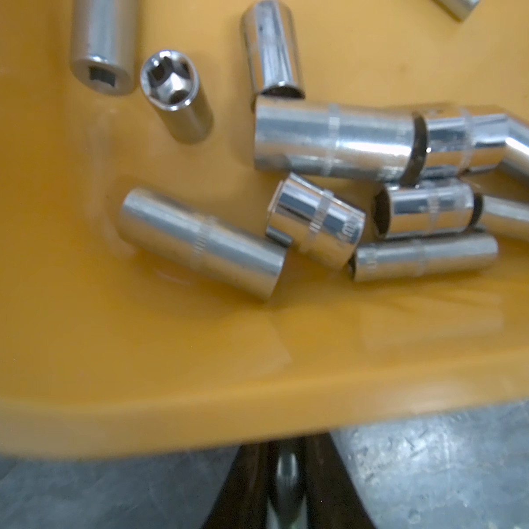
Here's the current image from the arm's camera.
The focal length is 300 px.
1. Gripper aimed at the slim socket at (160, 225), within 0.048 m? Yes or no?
no
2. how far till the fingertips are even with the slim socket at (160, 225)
1.5 cm
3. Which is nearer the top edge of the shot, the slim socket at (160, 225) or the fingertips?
the slim socket at (160, 225)
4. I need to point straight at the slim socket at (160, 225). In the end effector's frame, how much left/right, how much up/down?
left: 3.4 cm, then up: 6.1 cm
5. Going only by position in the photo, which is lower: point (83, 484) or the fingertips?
point (83, 484)
